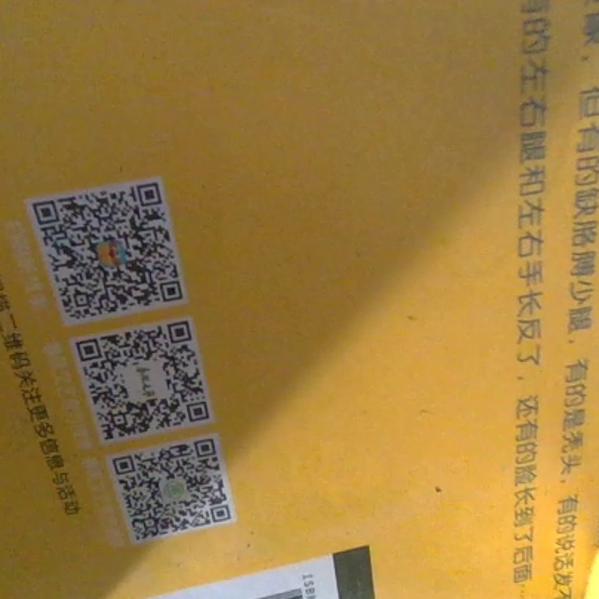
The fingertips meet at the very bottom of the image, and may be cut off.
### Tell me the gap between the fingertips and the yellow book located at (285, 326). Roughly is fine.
Roughly 5 cm

